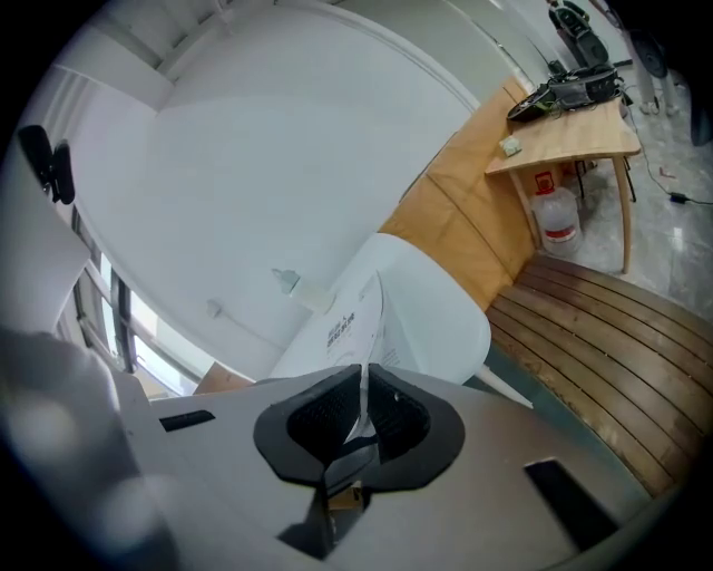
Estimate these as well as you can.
Q: Find the depth of the spot at column 319, row 214.
(A) 74.8 centimeters
(B) 136.0 centimeters
A: (A)
Q: If you measured from the camera, would the spot at column 265, row 294 or the spot at column 299, row 341 be closer?
(A) the spot at column 265, row 294
(B) the spot at column 299, row 341
A: (B)
Q: Tell me the distance from the viewpoint to the spot at column 340, row 247.
(A) 54.5 centimeters
(B) 36.5 centimeters
(C) 81.4 centimeters
(D) 121.6 centimeters
A: (C)
Q: Quick one: depth of the spot at column 207, row 261?
(A) 70.1 centimeters
(B) 42.3 centimeters
(C) 25.5 centimeters
(D) 116.3 centimeters
A: (A)
Q: What's the depth of the spot at column 489, row 190 in this frame?
(A) 77.1 centimeters
(B) 139.3 centimeters
A: (A)
Q: What's the camera depth reading for the spot at column 419, row 187?
(A) 158.1 centimeters
(B) 106.7 centimeters
(C) 72.0 centimeters
A: (C)
Q: Estimate how far the spot at column 340, row 247 lies from the spot at column 489, row 190 in the physical scene.
(A) 169.4 centimeters
(B) 92.2 centimeters
(C) 50.2 centimeters
(D) 27.3 centimeters
A: (B)
